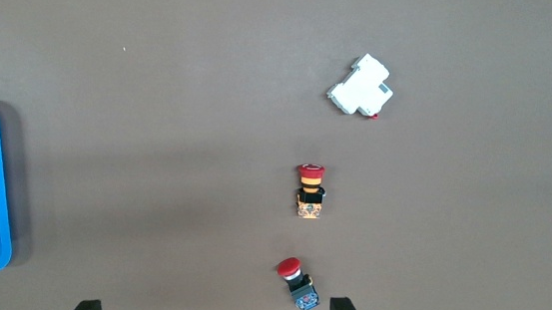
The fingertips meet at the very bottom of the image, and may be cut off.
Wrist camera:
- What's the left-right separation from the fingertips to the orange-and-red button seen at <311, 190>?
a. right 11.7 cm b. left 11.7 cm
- a.
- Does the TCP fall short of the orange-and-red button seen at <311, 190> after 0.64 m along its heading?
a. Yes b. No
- b.
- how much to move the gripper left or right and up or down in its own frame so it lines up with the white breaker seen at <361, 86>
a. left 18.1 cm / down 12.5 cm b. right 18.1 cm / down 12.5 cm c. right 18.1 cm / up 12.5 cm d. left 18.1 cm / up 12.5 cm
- c.
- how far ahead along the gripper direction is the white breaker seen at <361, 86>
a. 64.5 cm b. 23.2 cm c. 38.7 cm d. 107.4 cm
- c.
